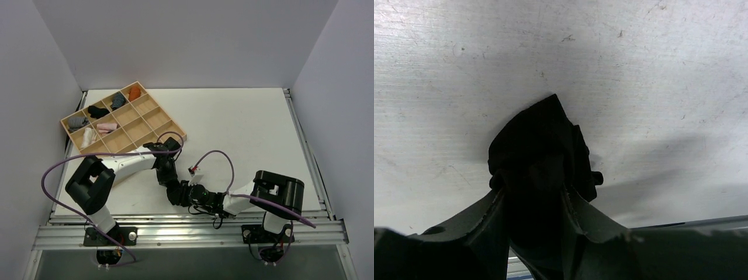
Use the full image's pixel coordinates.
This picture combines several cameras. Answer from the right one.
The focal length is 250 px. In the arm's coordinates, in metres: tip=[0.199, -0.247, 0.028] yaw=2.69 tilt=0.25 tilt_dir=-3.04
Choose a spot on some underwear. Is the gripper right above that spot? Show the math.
Underwear: pixel (534, 134)
Spot straight below the gripper: (537, 181)
Offset right in the image ≈ 0.000 m
Offset up in the image ≈ 0.031 m
Image right, in the arm's axes = (cos(yaw), sin(yaw)) = (cos(2.69), sin(2.69)) = (-0.900, 0.436)
Image up, in the arm's axes = (-sin(yaw), cos(yaw)) = (-0.436, -0.900)
Move = offset right × image right + offset up × image up = 0.000 × (-0.900, 0.436) + 0.031 × (-0.436, -0.900) = (-0.014, -0.028) m
Target = tip + move = (0.199, -0.247) + (-0.014, -0.028) = (0.185, -0.275) m
Distance to move = √((-0.014)² + (-0.028)²) = 0.031 m
Lined up (within 0.02 m)? 0.031 ≥ 0.02, so no
